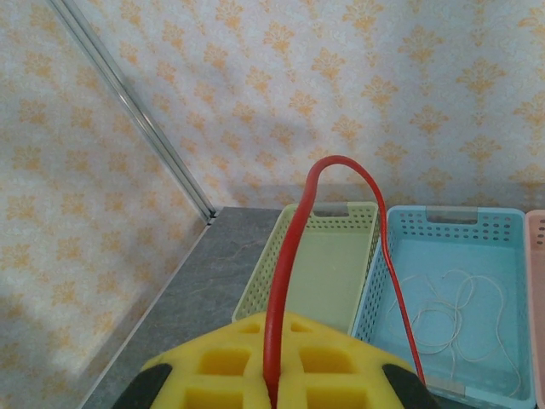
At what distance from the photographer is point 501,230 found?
0.545 metres

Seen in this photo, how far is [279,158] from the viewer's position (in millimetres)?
752

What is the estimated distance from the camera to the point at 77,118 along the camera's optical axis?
0.710 meters

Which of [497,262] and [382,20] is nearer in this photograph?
[382,20]

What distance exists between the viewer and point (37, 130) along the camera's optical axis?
2.131 feet

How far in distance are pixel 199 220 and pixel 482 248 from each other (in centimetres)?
73.8

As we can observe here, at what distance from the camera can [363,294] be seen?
0.512m

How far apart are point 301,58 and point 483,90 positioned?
11.11 inches

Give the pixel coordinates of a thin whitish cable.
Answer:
(456, 317)

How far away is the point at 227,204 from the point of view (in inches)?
38.60

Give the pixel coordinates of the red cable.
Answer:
(285, 280)

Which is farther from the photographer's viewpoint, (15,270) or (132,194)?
(132,194)

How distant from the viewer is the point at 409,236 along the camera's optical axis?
64.0 cm

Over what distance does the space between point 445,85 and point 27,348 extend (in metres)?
0.886

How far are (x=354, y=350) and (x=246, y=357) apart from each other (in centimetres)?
2.3

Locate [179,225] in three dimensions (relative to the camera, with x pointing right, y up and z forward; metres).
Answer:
(-0.276, -0.067, 0.951)

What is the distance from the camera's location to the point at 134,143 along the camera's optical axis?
2.703 ft

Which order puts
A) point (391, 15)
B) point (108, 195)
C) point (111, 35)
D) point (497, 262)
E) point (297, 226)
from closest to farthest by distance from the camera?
point (297, 226), point (391, 15), point (497, 262), point (111, 35), point (108, 195)

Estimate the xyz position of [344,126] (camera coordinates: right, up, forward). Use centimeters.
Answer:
(12.8, 14.0, 62.0)
